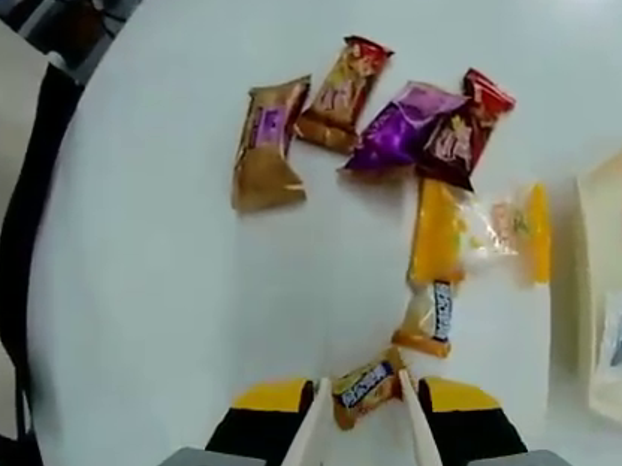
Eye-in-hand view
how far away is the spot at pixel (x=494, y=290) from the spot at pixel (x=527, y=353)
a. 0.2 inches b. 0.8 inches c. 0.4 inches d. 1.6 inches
d
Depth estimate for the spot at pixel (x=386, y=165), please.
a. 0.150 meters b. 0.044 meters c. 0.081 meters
a
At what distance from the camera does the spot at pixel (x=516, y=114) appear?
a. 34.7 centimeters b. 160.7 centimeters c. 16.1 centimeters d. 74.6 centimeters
c
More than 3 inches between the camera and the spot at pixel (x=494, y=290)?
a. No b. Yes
b
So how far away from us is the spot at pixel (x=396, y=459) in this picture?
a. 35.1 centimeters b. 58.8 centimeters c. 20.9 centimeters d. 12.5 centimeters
d
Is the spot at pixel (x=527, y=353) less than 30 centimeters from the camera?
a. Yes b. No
a
